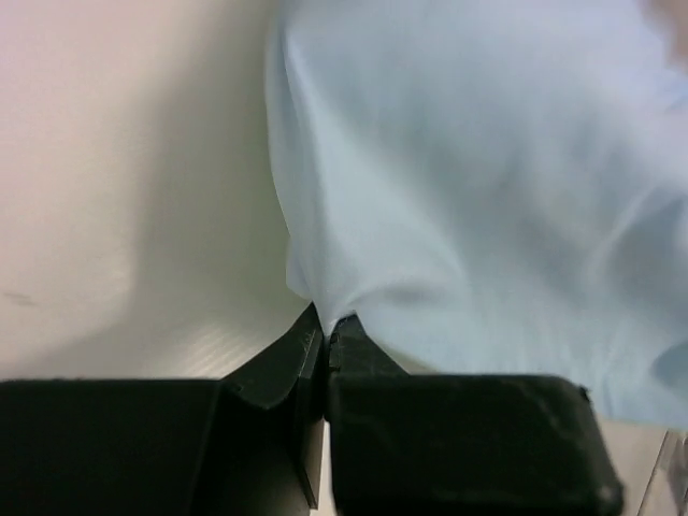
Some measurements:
How far from the camera would you say pixel (311, 499) is? Answer in a sentence. From the lens, pixel (311, 499) is about 3.5 inches away.
Which one is closer up, pixel (61, 271) or pixel (522, 259)? Answer in a sentence. Between pixel (61, 271) and pixel (522, 259), the one more in the foreground is pixel (61, 271).
What's the distance between pixel (311, 499) and pixel (446, 23)? Answer in a sentence. Pixel (311, 499) and pixel (446, 23) are 8.8 inches apart.
What's the camera's distance to pixel (287, 161)? Answer in a sentence. Relative to the camera, pixel (287, 161) sits at a depth of 7.8 inches.
Tell me the distance from the viewpoint to pixel (49, 17). Answer in a sentence. The camera sees pixel (49, 17) at a depth of 6.6 inches.
